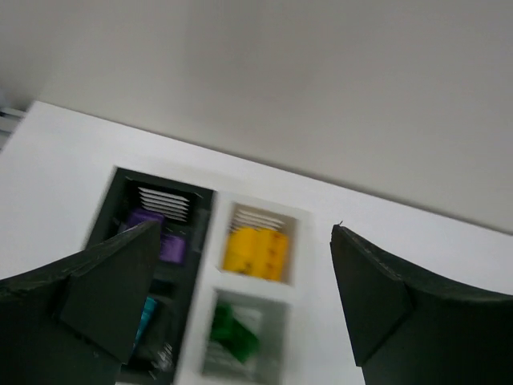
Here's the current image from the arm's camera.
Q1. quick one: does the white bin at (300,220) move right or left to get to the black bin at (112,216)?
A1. left

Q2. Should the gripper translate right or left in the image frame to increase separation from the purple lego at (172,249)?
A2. right

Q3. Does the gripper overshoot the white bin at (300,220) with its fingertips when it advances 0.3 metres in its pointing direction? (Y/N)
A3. Y

